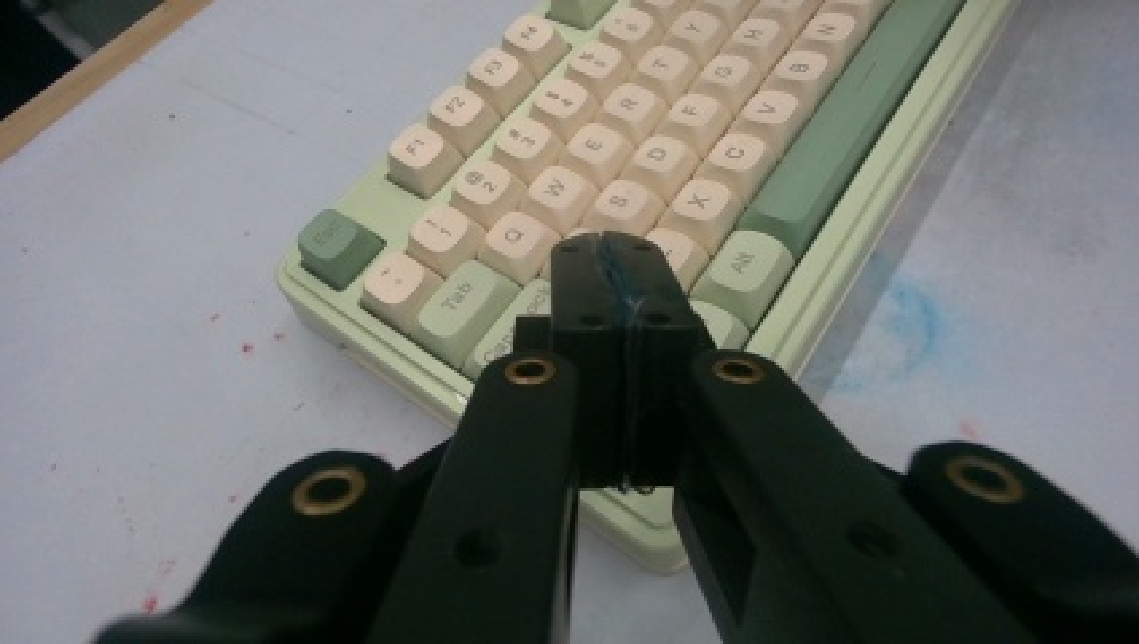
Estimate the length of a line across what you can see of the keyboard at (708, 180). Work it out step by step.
Physical size ~ 18.2 cm
Opposite edges: (297, 245), (931, 146)
Size in pixels = sqrt((931 - 297)**2 + (245 - 146)**2) = 642 px
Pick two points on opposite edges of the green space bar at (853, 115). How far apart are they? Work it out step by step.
Physical size ~ 1.8 cm
Opposite edges: (825, 97), (879, 132)
Size in pixels = sqrt((879 - 825)**2 + (132 - 97)**2) = 64 px
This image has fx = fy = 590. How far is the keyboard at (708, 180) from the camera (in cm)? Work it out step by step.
Distance from the camera = focal length * physical size / size in pixels = 590 * 18.2 / 642 = 16.7 cm
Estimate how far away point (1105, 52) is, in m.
0.185
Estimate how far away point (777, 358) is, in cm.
13.7
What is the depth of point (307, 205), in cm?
23.3
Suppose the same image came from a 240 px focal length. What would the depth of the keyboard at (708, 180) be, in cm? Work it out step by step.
Distance from the camera = focal length * physical size / size in pixels = 240 * 18.2 / 642 = 6.8 cm
